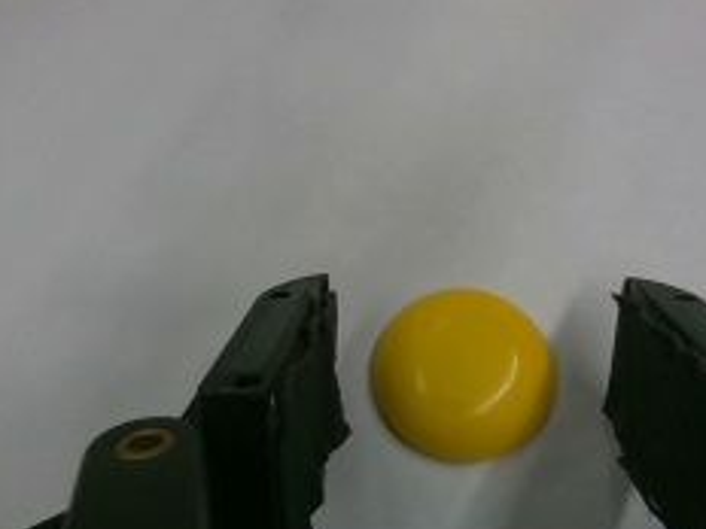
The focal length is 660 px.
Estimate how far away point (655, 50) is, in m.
0.137
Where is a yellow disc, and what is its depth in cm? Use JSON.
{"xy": [461, 369], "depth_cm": 10.6}
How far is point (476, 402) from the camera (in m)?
0.104
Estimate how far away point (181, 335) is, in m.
0.113
